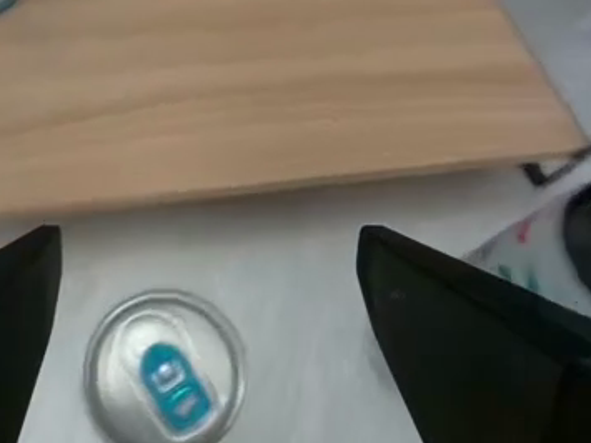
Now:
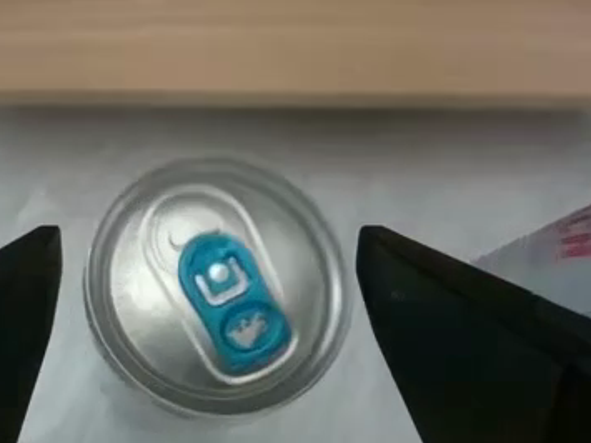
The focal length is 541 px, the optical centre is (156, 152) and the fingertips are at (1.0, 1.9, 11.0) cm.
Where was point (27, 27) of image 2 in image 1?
[20, 154]
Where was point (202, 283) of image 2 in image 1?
[155, 377]
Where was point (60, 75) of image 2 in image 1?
[51, 193]
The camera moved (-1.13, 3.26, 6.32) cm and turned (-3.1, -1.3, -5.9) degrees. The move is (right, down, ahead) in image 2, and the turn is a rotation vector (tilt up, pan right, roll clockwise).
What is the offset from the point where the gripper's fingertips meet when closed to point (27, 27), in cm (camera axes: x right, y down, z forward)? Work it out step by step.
Same point in image 1: (20, 154)
Lens distortion: small
Corrected for the turn = (20, 154) rotated by (3.1, 1.3, 5.9) degrees = (35, 112)
Shift in y = 112 - 27 = 85 px
Pixels from centre = 112 - 152 = -40 px
Depth = (focal length × move down - pixels from centre × move ahead) / shift = (541 × 3.26 - (-40) × 6.32) / 85 = (1763.66 - (-252.8)) / 85 = 2016.46 / 85 = 23.7 cm
Right of the camera = (x - centre x) × depth / focal length = (27 - 156) × 23.7 / 541 = -5.7 cm
Down from the camera = (y - centre y) × depth / focal length = (27 - 152) × 23.7 / 541 = -5.5 cm
From the fingertips = (right, down, depth) - fingertips = (-5.7, -5.5, 23.7) - (1.0, 1.9, 11.0) = (-6.7, -7.4, 12.7) cm
If I closed now, would that point be between the fingertips? no
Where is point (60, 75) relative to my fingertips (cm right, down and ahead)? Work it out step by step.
Same point in image 1: (51, 193)
Lens distortion: small
Corrected for the turn = (51, 193) rotated by (3.1, 1.3, 5.9) degrees = (62, 153)
Shift in y = 153 - 75 = 78 px
Pixels from centre = 153 - 152 = 1 px
Depth = (focal length × move down - pixels from centre × move ahead) / shift = (541 × 3.26 - 1 × 6.32) / 78 = (1763.66 - 6.32) / 78 = 1757.34 / 78 = 22.5 cm
Right of the camera = (x - centre x) × depth / focal length = (60 - 156) × 22.5 / 541 = -4.0 cm
Down from the camera = (y - centre y) × depth / focal length = (75 - 152) × 22.5 / 541 = -3.2 cm
From the fingertips = (right, down, depth) - fingertips = (-4.0, -3.2, 22.5) - (1.0, 1.9, 11.0) = (-5.0, -5.1, 11.5) cm
If I closed now, would that point be between the fingertips? no
